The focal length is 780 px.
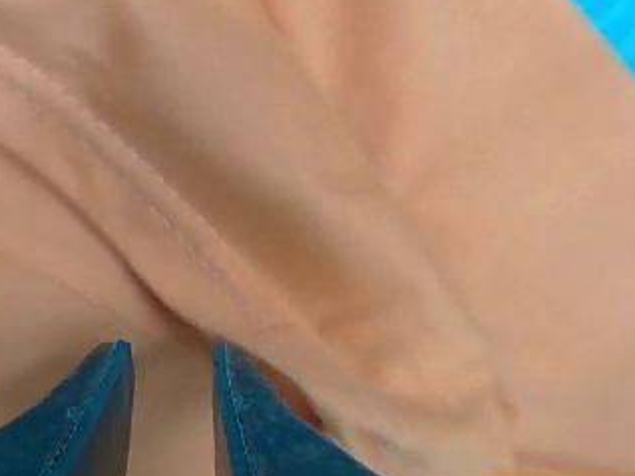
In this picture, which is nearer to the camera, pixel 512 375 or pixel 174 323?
pixel 174 323

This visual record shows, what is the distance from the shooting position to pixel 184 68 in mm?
147

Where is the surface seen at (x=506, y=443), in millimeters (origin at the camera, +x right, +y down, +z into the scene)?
(43, 47, 185)

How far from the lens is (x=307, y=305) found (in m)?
0.16

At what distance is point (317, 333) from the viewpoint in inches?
6.42

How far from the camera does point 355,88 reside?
17.6 cm

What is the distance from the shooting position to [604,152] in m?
0.20

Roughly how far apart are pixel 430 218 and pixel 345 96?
3.5 cm

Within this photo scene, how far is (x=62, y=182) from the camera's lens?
15.0cm

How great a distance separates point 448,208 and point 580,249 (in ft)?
0.12

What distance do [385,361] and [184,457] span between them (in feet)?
0.17

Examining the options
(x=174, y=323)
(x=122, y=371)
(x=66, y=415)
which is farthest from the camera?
(x=174, y=323)

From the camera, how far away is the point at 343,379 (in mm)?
162

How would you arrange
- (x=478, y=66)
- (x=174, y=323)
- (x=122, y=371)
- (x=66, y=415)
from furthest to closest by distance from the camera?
1. (x=478, y=66)
2. (x=174, y=323)
3. (x=122, y=371)
4. (x=66, y=415)

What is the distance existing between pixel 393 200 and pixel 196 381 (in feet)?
0.19

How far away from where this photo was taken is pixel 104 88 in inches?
5.80

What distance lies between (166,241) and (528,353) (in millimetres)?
97

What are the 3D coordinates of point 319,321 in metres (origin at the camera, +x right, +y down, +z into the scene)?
(0.000, 0.017, 0.163)

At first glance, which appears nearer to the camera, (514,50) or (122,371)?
(122,371)

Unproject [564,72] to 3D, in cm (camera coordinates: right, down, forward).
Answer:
(5.8, -3.9, 19.7)

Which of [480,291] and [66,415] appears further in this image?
[480,291]

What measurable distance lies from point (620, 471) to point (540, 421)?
0.03 m

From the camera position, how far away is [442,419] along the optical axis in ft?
0.56
